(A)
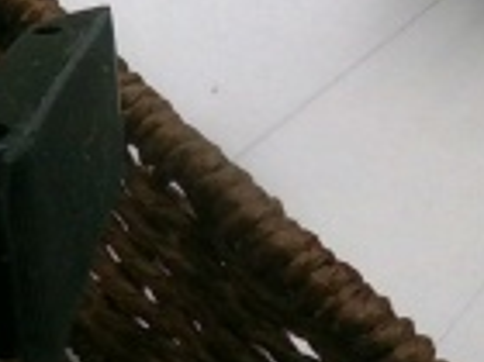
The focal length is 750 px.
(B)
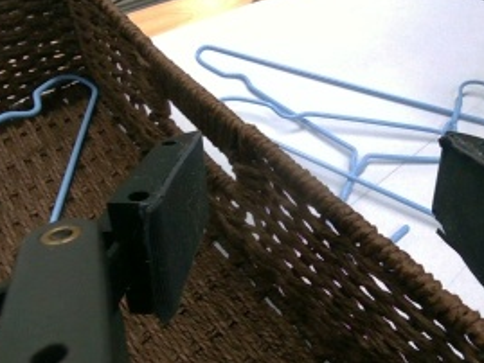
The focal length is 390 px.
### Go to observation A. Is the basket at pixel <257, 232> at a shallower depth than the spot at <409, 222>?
Yes

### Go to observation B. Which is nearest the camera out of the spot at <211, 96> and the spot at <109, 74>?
The spot at <211, 96>

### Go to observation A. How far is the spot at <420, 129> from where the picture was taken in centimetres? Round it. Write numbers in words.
Twenty-eight centimetres

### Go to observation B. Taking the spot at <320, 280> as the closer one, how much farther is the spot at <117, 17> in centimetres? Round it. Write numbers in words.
Seven centimetres

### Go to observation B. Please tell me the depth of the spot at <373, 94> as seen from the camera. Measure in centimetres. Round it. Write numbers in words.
Thirty-nine centimetres

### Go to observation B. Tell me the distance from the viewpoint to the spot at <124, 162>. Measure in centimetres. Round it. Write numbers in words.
Thirty-two centimetres

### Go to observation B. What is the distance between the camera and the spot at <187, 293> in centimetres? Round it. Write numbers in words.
Twenty-five centimetres

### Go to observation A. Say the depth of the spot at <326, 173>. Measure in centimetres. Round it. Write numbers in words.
Twenty-seven centimetres

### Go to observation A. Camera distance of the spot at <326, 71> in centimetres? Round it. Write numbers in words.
Twenty-nine centimetres

